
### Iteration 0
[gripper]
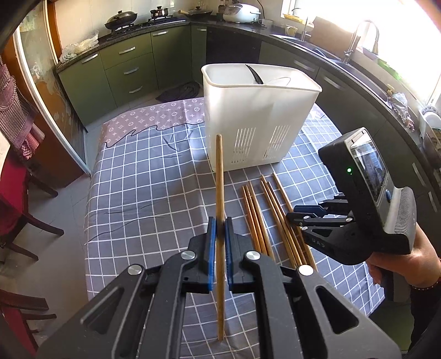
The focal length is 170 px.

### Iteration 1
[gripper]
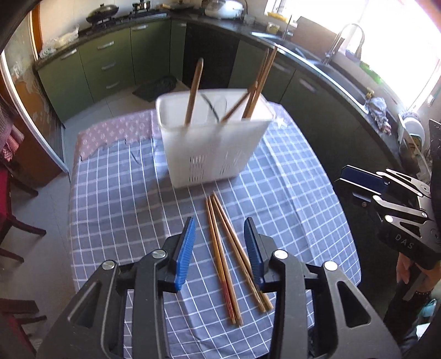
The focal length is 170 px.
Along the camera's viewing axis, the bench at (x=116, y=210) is 261 mm out.
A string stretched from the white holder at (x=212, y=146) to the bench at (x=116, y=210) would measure 207 mm.
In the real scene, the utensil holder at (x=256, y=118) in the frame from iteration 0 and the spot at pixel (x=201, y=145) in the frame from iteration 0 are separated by 143 mm, point to point.
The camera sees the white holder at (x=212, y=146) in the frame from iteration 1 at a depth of 214 mm.
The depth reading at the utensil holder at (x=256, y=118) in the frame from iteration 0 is 186 mm.
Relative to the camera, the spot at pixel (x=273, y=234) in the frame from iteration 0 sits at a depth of 230 mm.
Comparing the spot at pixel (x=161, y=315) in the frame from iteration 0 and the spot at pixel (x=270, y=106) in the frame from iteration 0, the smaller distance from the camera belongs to the spot at pixel (x=161, y=315) in the frame from iteration 0.
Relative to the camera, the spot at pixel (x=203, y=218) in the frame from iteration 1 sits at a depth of 284 mm.
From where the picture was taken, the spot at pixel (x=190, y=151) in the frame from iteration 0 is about 295 mm away.
